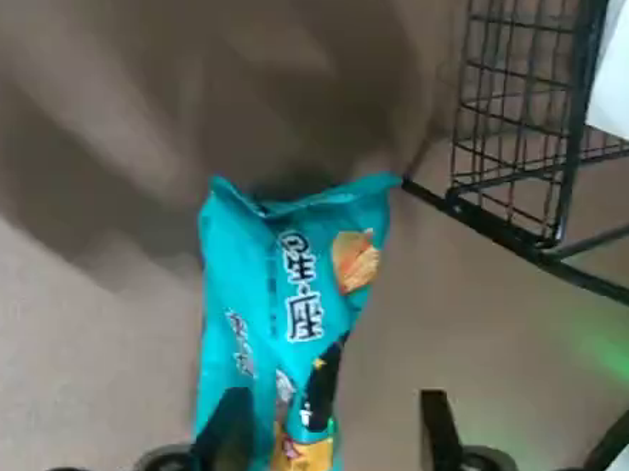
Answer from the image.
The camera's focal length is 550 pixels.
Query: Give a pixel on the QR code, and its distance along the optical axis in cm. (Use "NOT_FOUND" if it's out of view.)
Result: NOT_FOUND
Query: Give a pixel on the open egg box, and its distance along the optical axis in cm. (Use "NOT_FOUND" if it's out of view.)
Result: NOT_FOUND
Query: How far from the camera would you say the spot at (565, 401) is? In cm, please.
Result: 32.9 centimetres
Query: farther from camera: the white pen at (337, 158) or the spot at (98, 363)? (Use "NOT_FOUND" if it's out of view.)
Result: NOT_FOUND
